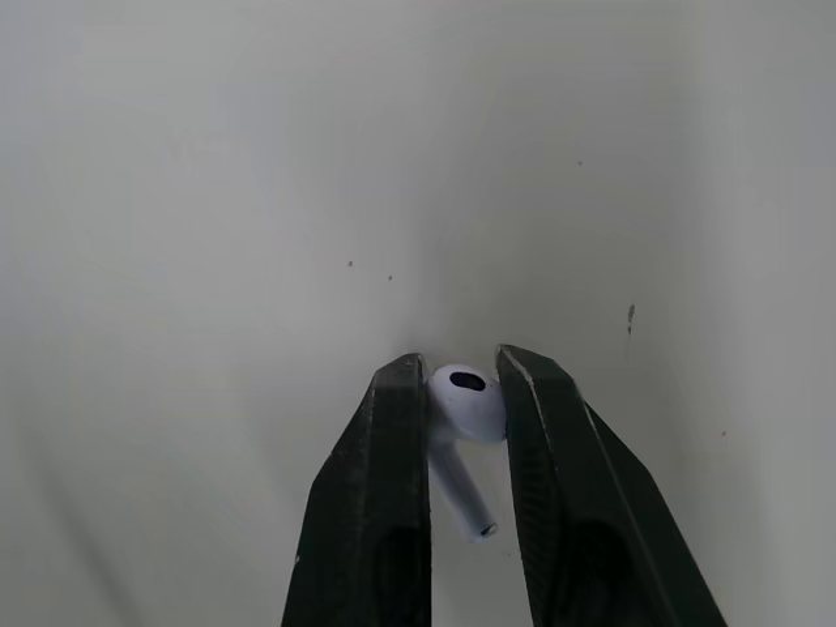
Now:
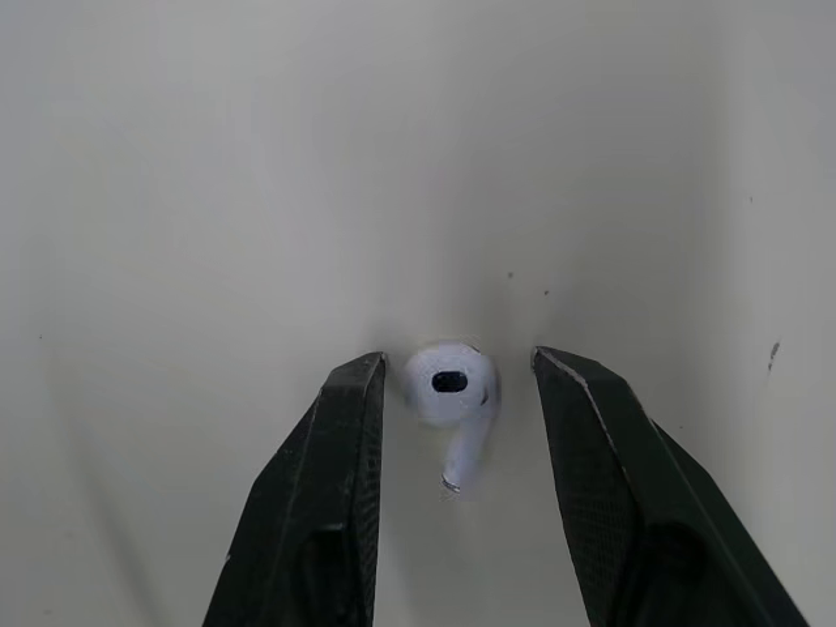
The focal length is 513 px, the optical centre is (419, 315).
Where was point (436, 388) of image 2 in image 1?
moved
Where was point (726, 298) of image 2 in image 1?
[579, 263]
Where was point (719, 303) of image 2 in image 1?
[572, 269]
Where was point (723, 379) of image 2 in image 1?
[590, 345]
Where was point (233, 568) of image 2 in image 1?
on the gripper
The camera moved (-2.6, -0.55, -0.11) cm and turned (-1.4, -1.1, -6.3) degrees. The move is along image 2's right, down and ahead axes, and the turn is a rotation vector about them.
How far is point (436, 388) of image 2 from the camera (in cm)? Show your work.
In image 1: it moved, so can't triangulate
Depth ~ 10.1 cm
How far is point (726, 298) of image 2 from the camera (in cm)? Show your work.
In image 1: (579, 263)
Lens distortion: small
With the camera's turn undone = (579, 263) rotated by (1.4, 1.1, 6.3) degrees = (596, 269)
Parallax in x = 596 - 726 = -130 px
Pixels from centre = 596 - 419 = 177 px
Depth = (focal length * move right - pixels from centre * move ahead) / parallax = (513 * (-2.6) - 177 * (-0.11)) / (-130) = (-1333.8 - (-19.47)) / (-130) = -1314.33 / (-130) = 10.1 cm
